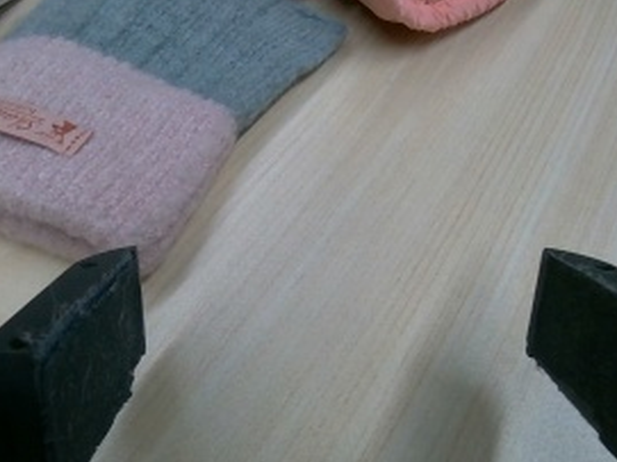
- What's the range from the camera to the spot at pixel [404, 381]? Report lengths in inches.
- The spot at pixel [404, 381] sits 4.3 inches from the camera.
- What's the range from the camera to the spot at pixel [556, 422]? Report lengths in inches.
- The spot at pixel [556, 422] sits 4.2 inches from the camera.
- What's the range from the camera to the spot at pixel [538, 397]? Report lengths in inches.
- The spot at pixel [538, 397] sits 4.3 inches from the camera.
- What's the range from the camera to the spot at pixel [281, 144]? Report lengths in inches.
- The spot at pixel [281, 144] sits 5.8 inches from the camera.
